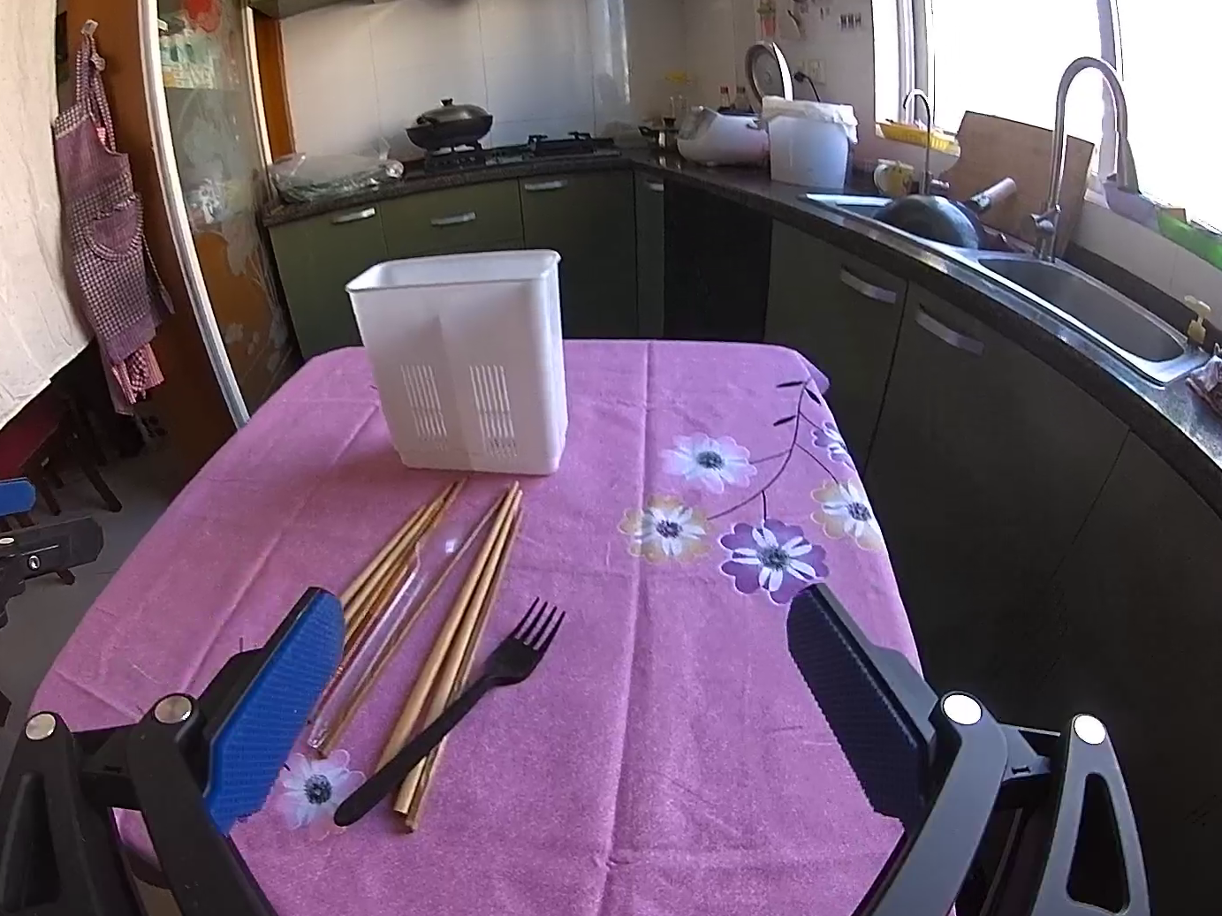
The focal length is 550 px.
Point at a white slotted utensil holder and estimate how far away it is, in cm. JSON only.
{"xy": [466, 362], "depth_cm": 36.4}
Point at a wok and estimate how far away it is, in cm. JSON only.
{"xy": [451, 121], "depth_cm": 162.5}
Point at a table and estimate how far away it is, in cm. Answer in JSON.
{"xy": [696, 746], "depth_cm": 23.2}
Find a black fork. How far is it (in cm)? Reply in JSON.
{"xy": [475, 693], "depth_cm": 26.3}
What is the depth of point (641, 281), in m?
1.92
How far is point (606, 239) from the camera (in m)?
1.83
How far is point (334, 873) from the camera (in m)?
0.18
